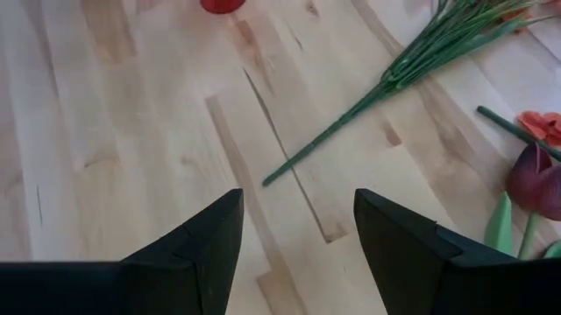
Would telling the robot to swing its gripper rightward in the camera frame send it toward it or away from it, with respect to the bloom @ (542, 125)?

toward it

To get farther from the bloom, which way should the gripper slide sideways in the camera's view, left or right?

left

